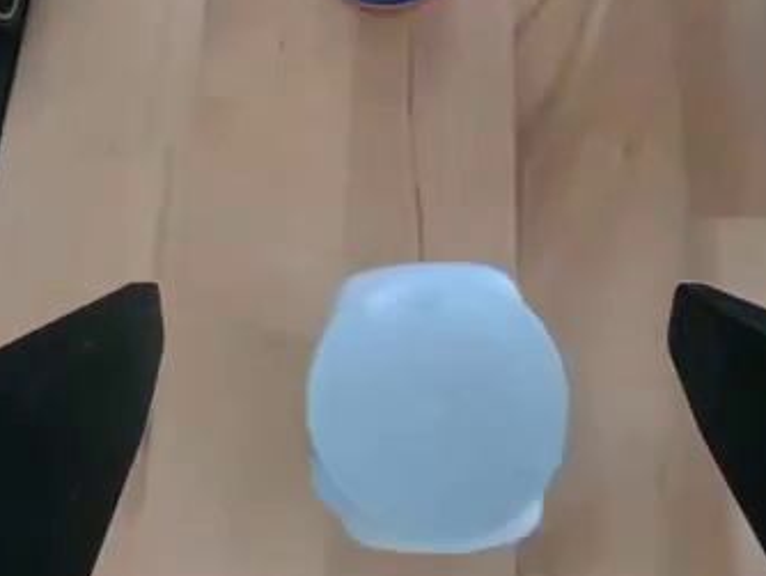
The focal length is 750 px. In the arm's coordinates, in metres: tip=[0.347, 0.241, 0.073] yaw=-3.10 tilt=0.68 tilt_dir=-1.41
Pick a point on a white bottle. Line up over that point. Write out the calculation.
White bottle: at (434, 409)
Where the gripper would land: (429, 315)
Offset right in the image ~ 0.000 m
Offset up in the image ~ -0.014 m
Image right, in the arm's axes = (cos(yaw), sin(yaw)) = (cos(-3.10), sin(-3.10)) = (-0.999, -0.042)
Image up, in the arm's axes = (-sin(yaw), cos(yaw)) = (0.042, -0.999)
Move = offset right * image right + offset up * image up = 0.000 * (-0.999, -0.042) + (-0.014) * (0.042, -0.999) = (-0.001, 0.014) m
New position = tip + move = (0.347, 0.241) + (-0.001, 0.014) = (0.346, 0.255) m
Length of the move = sqrt((-0.001)**2 + 0.014**2) = 0.014 m
Lined up to begin with (within 0.02 m)? 0.014 < 0.02, so yes
